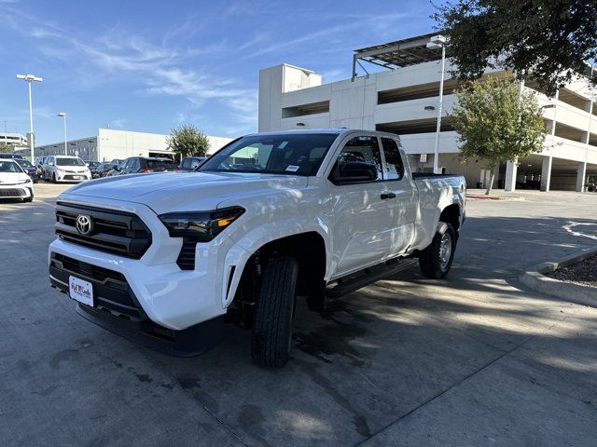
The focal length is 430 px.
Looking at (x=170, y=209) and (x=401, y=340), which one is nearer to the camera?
(x=170, y=209)

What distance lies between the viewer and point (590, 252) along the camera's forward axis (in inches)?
296

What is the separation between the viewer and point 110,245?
2955 millimetres

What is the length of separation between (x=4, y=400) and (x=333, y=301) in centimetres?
330

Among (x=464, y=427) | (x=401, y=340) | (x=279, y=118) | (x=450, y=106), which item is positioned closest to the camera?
(x=464, y=427)

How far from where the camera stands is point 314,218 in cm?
349

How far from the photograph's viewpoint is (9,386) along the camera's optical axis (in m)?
3.03

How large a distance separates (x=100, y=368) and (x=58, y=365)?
1.12ft

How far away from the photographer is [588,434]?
2672 millimetres

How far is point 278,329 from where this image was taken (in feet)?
10.5

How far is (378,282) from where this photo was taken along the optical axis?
5949 millimetres

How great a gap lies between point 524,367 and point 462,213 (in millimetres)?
3497

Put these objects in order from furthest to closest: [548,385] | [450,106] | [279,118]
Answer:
[279,118] > [450,106] > [548,385]

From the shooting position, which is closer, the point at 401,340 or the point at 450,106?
the point at 401,340

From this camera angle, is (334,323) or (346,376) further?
(334,323)

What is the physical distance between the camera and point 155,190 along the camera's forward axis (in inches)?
117

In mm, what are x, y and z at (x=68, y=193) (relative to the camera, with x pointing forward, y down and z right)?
(3467, -244, -1851)

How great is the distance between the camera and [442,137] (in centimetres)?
3872

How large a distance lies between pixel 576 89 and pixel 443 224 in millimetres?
42070

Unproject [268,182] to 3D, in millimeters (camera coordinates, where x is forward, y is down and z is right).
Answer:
(3342, -315, -235)

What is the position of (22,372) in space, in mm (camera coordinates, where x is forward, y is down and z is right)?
(3246, 1121, -2077)

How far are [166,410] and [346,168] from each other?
2370 millimetres

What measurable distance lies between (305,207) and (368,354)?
1.39m
